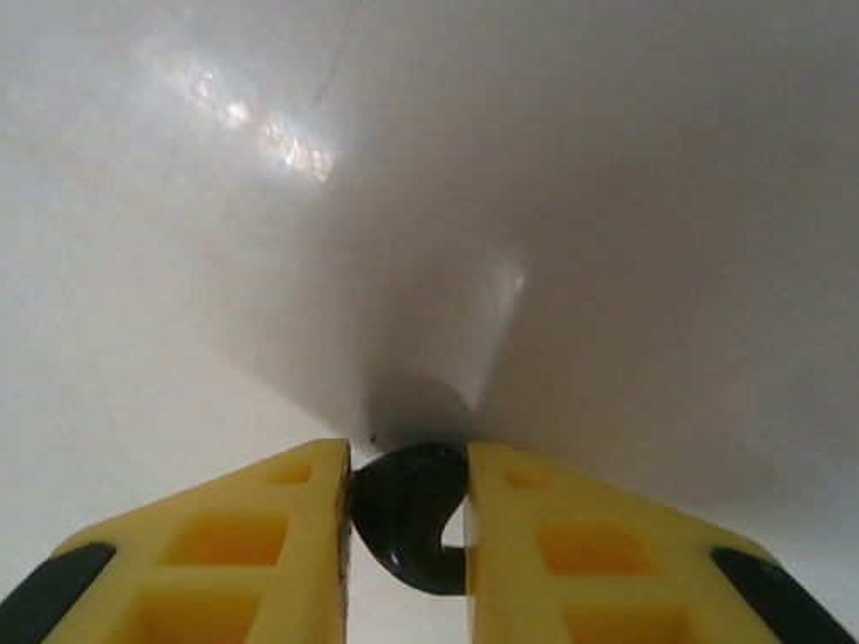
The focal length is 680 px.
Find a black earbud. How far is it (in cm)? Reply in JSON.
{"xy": [408, 509], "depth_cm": 8.6}
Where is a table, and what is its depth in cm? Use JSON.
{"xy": [115, 165], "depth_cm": 7.9}
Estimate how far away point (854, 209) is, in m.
0.06
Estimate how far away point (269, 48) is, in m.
0.07
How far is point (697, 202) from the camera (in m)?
0.06
